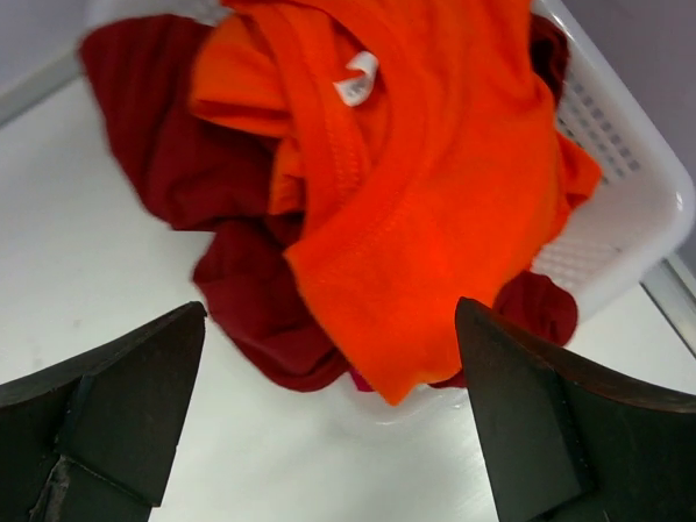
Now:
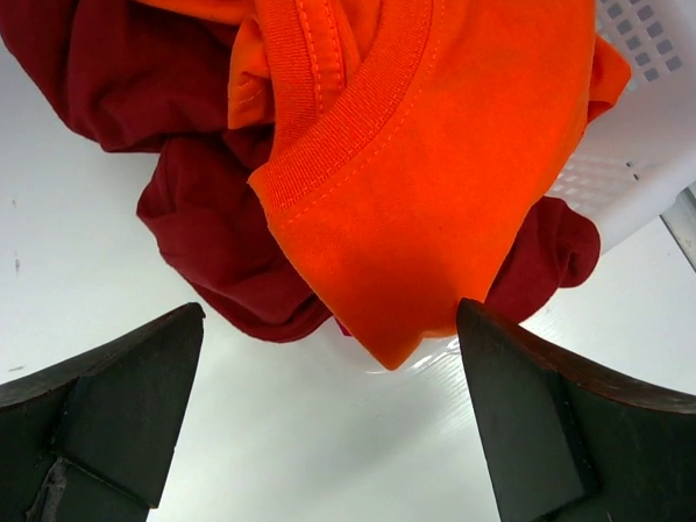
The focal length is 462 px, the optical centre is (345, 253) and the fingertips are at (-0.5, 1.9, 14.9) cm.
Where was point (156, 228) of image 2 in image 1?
[206, 291]
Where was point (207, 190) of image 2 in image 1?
[249, 261]
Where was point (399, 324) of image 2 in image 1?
[401, 366]
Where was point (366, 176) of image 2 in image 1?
[374, 252]
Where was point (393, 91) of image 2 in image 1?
[397, 189]
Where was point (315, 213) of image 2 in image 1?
[335, 279]
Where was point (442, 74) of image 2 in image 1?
[435, 177]
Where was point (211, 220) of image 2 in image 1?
[251, 285]
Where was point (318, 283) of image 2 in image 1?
[336, 332]
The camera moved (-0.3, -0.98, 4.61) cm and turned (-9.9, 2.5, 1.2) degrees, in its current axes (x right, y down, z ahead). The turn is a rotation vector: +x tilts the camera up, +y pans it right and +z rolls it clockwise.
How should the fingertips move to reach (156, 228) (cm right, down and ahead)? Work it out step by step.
In image 1: (206, 291)
Lens distortion: small
Without the rotation = (206, 291) rotated by (9.9, -2.5, -1.2) degrees = (184, 214)
Parallax in x = 184 - 156 = 28 px
Pixels from centre = 184 - 345 = -161 px
Depth = (focal length * move right - pixels from centre * move ahead) / parallax = (462 * (-0.3) - (-161) * 4.61) / 28 = (-138.6 - (-742.21)) / 28 = 603.61 / 28 = 21.6 cm
Right of the camera = (x - centre x) * depth / focal length = (156 - 345) * 21.6 / 462 = -8.8 cm
Down from the camera = (y - centre y) * depth / focal length = (228 - 253) * 21.6 / 462 = -1.2 cm
Offset = (right, down, depth) - fingertips = (-8.8, -1.2, 21.6) - (-0.5, 1.9, 14.9) = (-8.3, -3.1, 6.7) cm
Between the fingers? no
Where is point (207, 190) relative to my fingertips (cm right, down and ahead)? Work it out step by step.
In image 1: (249, 261)
Lens distortion: small
Without the rotation = (249, 261) rotated by (9.9, -2.5, -1.2) degrees = (226, 183)
Parallax in x = 226 - 207 = 19 px
Pixels from centre = 226 - 345 = -119 px
Depth = (focal length * move right - pixels from centre * move ahead) / parallax = (462 * (-0.3) - (-119) * 4.61) / 19 = (-138.6 - (-548.59)) / 19 = 409.99 / 19 = 21.6 cm
Right of the camera = (x - centre x) * depth / focal length = (207 - 345) * 21.6 / 462 = -6.5 cm
Down from the camera = (y - centre y) * depth / focal length = (190 - 253) * 21.6 / 462 = -2.9 cm
Offset = (right, down, depth) - fingertips = (-6.5, -2.9, 21.6) - (-0.5, 1.9, 14.9) = (-6.0, -4.8, 6.7) cm
Between the fingers? no
